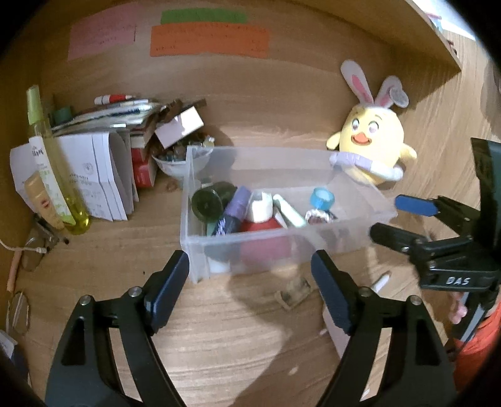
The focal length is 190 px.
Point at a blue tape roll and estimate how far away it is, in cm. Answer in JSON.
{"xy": [322, 198], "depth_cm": 29.0}
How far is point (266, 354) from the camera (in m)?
0.14
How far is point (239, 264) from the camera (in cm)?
18.4
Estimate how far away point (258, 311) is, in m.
0.17
